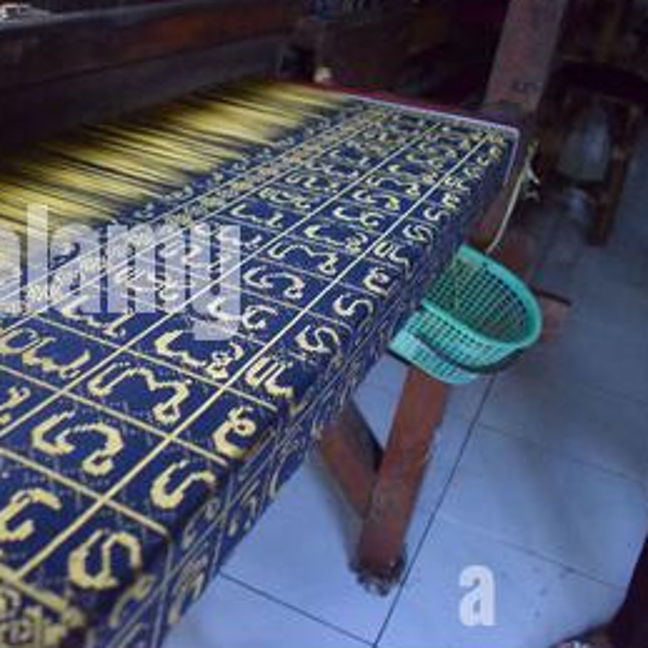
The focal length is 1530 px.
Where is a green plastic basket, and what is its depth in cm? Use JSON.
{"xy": [471, 321], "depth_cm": 253.7}
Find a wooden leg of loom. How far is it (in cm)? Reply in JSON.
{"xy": [386, 474], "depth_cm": 271.5}
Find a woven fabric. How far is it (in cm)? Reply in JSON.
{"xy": [106, 401], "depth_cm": 155.4}
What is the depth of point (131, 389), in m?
1.574
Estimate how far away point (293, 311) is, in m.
1.725
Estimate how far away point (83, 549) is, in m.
1.412
